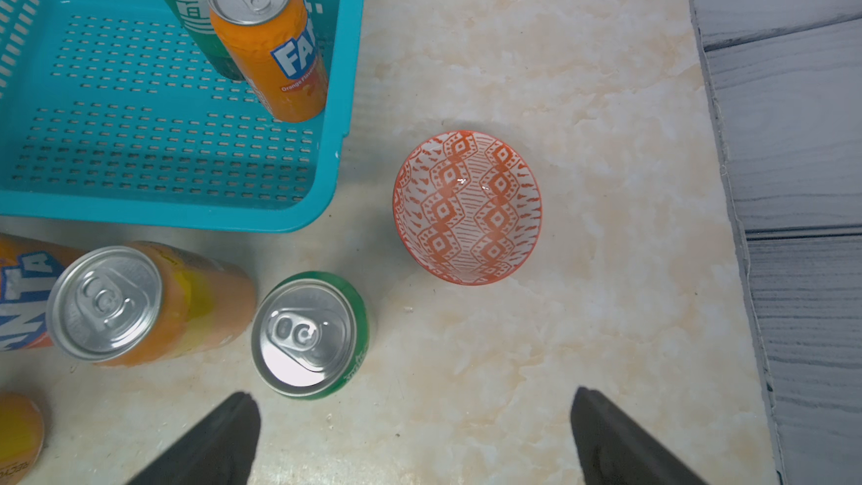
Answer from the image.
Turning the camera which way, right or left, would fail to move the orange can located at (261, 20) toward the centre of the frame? right
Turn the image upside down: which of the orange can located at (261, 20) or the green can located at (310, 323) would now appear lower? the orange can
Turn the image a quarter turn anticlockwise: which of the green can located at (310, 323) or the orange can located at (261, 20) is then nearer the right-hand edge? the green can
